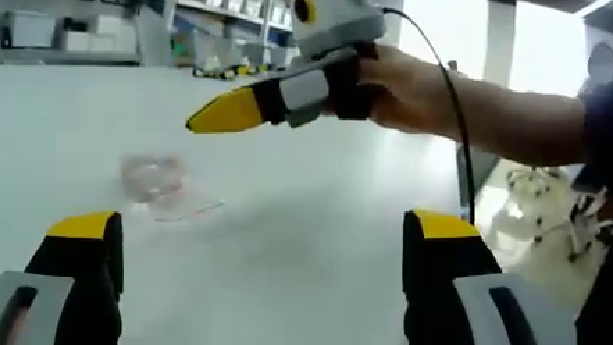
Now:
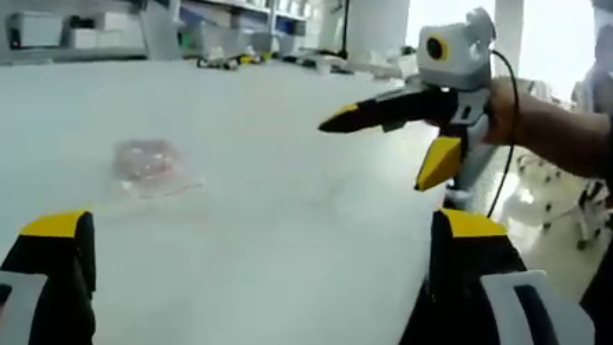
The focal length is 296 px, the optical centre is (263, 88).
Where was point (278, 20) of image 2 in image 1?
[271, 31]
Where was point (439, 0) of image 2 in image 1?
[431, 16]
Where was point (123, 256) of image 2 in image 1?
[137, 282]
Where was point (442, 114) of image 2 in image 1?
moved
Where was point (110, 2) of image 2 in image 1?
[104, 5]
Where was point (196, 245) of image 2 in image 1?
[215, 268]
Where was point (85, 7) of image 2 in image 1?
[79, 9]
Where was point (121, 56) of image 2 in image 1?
[113, 61]
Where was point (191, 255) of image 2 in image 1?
[211, 279]
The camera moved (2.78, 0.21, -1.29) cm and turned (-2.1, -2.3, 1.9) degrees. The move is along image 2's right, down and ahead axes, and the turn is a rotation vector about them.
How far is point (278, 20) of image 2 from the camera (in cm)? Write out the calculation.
Same point in image 1: (271, 31)
Lens distortion: small
With the camera's turn undone = (271, 31) rotated by (2.1, 2.3, -1.9) degrees = (281, 19)
Disparity in x = 281 − 278 = 3 px, too small to triangulate
Depth ≈ 417.8 cm
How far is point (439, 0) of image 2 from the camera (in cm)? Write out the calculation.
Same point in image 1: (431, 16)
Lens distortion: too large to triangulate
Depth ≈ 448.4 cm
